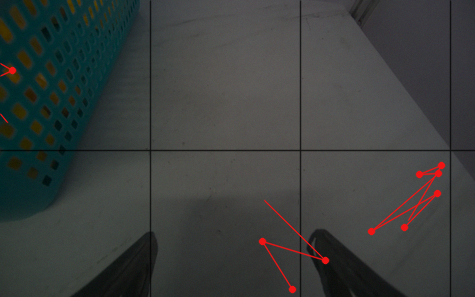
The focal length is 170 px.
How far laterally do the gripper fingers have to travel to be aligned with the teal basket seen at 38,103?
Left by 11.7 cm

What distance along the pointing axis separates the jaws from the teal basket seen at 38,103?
About 3.5 cm

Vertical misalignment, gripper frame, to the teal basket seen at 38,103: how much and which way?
Up by 6.5 cm

